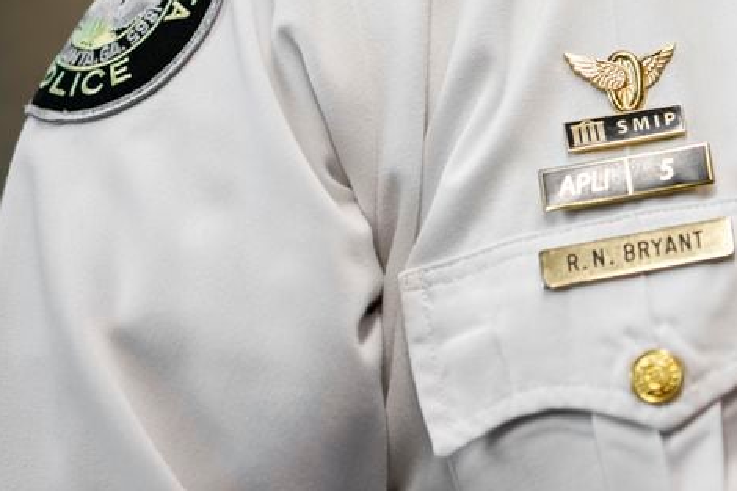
Along its longest axis, the gold name tag at (637, 253) measures six centimetres.
The estimated distance from the atlanta police patch at (140, 19) to the pocket flap at (678, 311) is twenty-one centimetres.
